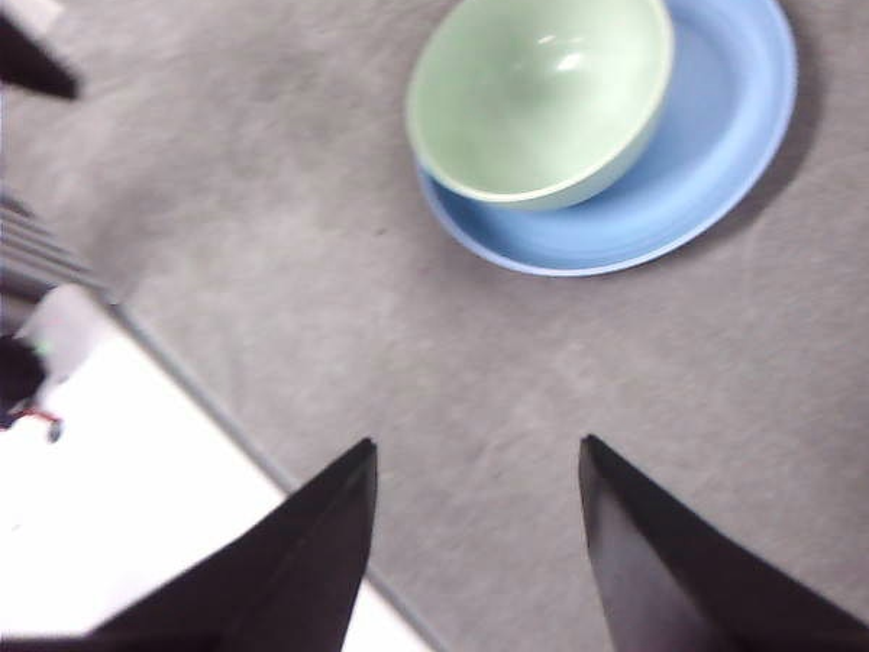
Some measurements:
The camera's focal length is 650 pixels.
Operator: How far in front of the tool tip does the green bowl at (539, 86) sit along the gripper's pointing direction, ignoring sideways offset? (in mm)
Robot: 300 millimeters
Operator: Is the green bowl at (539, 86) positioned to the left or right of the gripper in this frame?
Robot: right
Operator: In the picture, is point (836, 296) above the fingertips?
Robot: yes
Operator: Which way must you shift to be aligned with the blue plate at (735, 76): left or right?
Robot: right
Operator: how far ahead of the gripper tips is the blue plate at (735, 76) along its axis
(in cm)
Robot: 25.7 centimeters
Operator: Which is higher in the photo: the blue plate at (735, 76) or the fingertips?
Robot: the blue plate at (735, 76)
